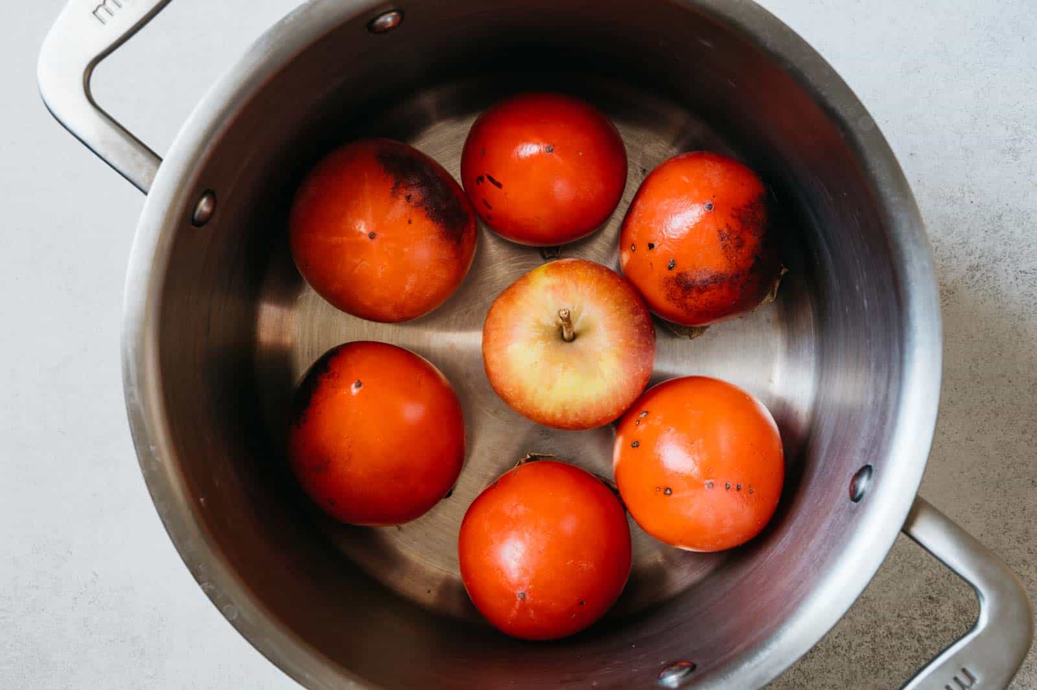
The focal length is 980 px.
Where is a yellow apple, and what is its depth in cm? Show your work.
Location: (570, 344)
Edge pixels: (482, 348), (654, 342)
Span in the image = √((654 − 482)² + (348 − 342)²) = 172 px
Physical span ≈ 6.7 cm
Depth = focal length × physical span / span in the image = 980 × 6.7 / 172 = 38.2 cm
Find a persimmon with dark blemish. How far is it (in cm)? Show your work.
Location: (389, 219)
Edge pixels: (304, 183), (461, 280)
Span in the image = √((461 − 304)² + (280 − 183)²) = 185 px
Physical span ≈ 7.4 cm
Depth = focal length × physical span / span in the image = 980 × 7.4 / 185 = 39.2 cm
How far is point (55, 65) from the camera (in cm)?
33.7
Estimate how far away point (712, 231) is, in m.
0.381
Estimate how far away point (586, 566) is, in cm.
37.5
